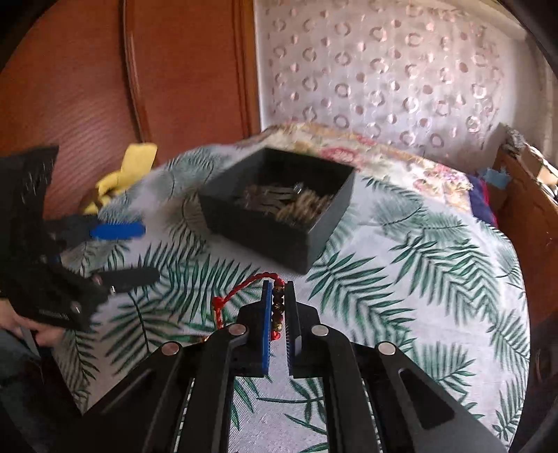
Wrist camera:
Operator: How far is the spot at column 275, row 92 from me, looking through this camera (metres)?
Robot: 1.91 m
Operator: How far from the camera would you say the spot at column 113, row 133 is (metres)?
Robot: 0.61 m
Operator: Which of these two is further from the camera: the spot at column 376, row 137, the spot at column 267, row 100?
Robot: the spot at column 267, row 100
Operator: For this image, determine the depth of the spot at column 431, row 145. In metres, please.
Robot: 1.46 m
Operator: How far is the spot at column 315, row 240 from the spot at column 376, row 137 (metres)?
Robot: 2.03 m
